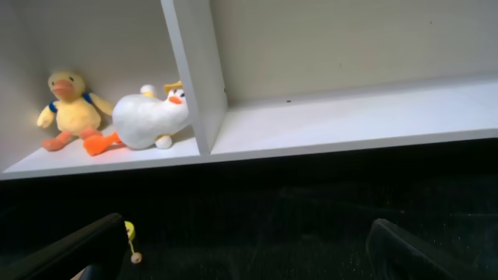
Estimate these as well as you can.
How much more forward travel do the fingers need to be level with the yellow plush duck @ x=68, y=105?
12.4 inches
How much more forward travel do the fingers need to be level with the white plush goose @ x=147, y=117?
9.1 inches
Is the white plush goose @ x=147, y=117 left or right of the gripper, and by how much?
Left by 5.3 inches
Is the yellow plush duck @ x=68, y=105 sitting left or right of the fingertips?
Left
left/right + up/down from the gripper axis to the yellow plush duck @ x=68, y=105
Left by 11.8 inches, then down by 2.7 inches
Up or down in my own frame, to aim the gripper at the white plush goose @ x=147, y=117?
Down
